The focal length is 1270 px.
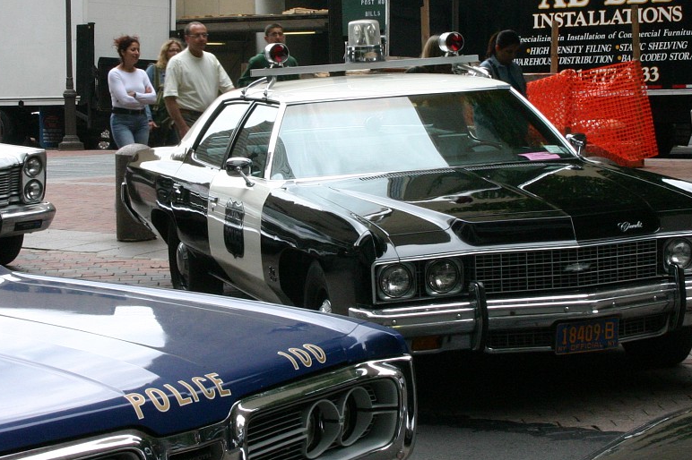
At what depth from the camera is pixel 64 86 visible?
88.3 feet

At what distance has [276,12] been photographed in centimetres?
3821

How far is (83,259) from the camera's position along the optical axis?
449 inches

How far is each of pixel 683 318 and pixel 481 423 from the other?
1094mm

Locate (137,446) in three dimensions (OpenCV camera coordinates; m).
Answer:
(-0.45, 0.47, 2.79)

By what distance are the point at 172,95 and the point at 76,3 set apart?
1491 centimetres

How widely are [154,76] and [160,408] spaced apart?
14423 millimetres

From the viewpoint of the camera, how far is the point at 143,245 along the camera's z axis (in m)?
12.1

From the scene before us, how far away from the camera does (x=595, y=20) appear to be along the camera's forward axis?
2128 centimetres

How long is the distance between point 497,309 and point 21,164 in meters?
5.90

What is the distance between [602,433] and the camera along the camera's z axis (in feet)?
18.7

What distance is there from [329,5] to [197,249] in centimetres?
405

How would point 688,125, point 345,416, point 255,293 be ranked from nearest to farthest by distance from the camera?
point 345,416, point 255,293, point 688,125

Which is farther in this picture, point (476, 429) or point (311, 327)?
point (476, 429)

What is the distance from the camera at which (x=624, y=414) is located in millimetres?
6022

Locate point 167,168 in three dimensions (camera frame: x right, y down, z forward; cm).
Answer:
(-120, -41, 849)

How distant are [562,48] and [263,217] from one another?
1572 centimetres

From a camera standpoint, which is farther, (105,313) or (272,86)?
(272,86)

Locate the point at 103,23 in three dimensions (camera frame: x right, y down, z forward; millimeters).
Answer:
(-5152, -4387, 26757)

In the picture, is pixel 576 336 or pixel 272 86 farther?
pixel 272 86

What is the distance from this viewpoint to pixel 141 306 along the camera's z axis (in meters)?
3.70

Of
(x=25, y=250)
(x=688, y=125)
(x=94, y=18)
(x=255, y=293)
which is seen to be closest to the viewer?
(x=255, y=293)

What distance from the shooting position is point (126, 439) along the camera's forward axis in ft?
9.11
